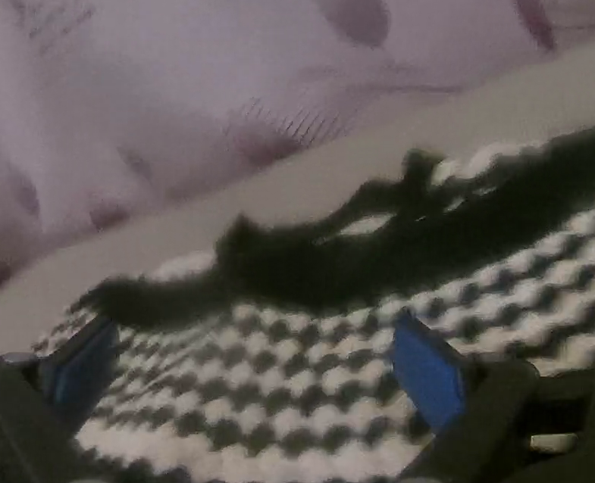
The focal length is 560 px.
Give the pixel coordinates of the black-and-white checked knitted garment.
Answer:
(526, 279)

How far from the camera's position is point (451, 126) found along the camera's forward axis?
402 millimetres

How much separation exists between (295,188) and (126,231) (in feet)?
0.83

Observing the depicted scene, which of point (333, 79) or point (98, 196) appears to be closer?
point (333, 79)

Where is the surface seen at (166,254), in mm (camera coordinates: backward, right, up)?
(-509, -119, -13)

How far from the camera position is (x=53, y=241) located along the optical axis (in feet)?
2.48

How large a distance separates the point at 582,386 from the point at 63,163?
66.7cm

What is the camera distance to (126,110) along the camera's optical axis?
52.5 centimetres

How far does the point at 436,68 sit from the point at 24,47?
43.4 centimetres

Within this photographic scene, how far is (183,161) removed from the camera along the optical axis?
559 mm

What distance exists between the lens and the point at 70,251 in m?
0.70

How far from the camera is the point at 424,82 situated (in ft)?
1.49

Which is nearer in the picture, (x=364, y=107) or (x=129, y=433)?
(x=129, y=433)

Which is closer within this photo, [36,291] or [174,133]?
[174,133]

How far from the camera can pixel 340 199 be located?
0.41 m

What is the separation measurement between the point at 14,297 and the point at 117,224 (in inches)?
7.15

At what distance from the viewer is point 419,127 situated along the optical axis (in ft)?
1.40

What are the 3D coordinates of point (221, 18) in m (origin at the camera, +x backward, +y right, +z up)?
(-0.459, -0.064, 0.192)
